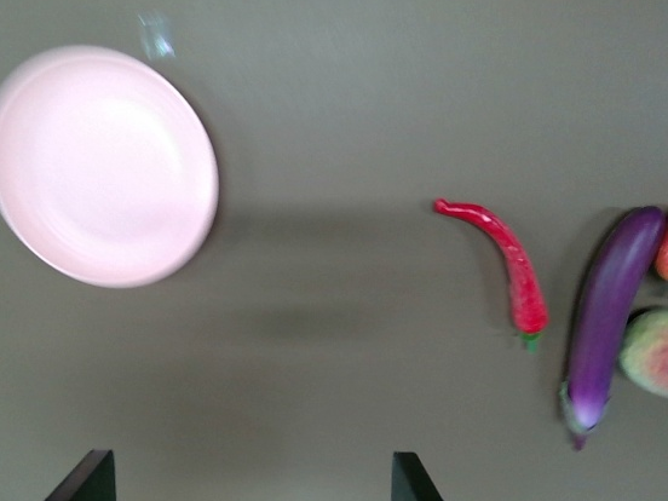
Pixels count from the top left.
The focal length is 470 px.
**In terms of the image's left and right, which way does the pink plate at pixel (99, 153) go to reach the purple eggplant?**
Right.

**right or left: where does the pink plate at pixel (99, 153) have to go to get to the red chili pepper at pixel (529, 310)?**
Right.

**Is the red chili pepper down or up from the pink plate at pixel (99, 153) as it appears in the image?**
Down.

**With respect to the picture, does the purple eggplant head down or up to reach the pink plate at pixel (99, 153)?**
Up.

